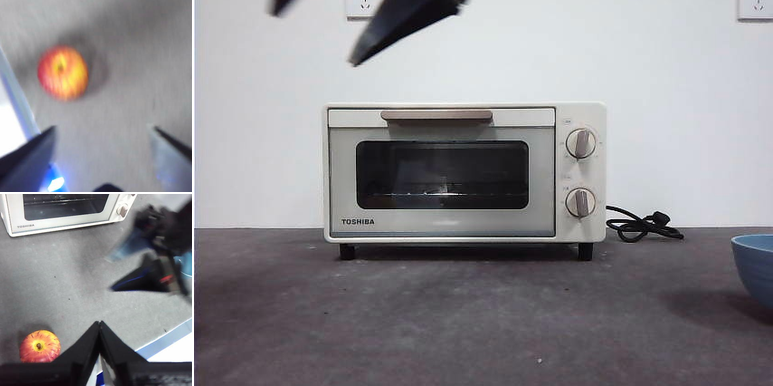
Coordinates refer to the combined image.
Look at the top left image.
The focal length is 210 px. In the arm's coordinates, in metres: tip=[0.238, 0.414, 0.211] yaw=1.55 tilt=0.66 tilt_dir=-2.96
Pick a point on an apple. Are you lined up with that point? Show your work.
Apple: at (63, 72)
Spot straight below the gripper: (123, 141)
Error right in the picture ≈ -0.083 m
Error up in the picture ≈ 0.093 m
Picture right, in the arm's axes = (cos(yaw), sin(yaw)) = (cos(1.55), sin(1.55)) = (0.021, 1.000)
Picture up, in the arm's axes = (-sin(yaw), cos(yaw)) = (-1.000, 0.021)
Move = error right × picture right + error up × picture up = -0.083 × (0.021, 1.000) + 0.093 × (-1.000, 0.021) = (-0.095, -0.081) m
New position = tip + move = (0.238, 0.414) + (-0.095, -0.081) = (0.143, 0.333) m
Length of the move = √((-0.095)² + (-0.081)²) = 0.125 m
Lined up (within 0.02 m)? 0.125 ≥ 0.02, so no
